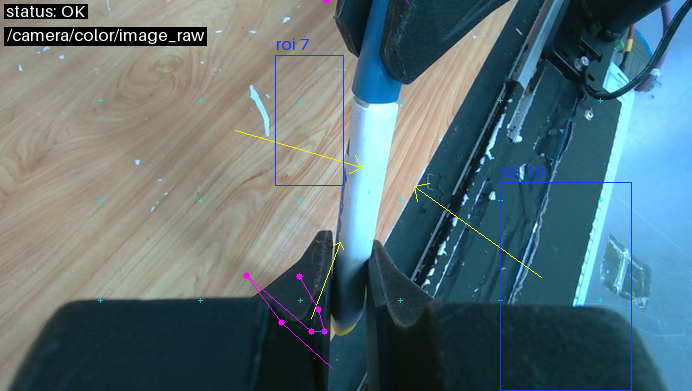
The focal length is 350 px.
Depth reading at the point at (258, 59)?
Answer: 220 mm
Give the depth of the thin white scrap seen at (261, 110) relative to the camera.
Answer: 213 mm
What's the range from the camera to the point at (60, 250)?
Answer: 160 mm
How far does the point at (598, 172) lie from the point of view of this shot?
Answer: 314 mm
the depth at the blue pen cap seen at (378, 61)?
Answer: 82 mm
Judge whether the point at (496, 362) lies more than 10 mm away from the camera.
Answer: yes
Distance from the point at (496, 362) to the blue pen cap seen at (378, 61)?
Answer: 69 mm
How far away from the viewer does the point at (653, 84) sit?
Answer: 389 mm
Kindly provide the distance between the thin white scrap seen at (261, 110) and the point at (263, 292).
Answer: 153 mm
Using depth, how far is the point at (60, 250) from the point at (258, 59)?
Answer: 147 mm
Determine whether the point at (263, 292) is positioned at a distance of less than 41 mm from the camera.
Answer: no
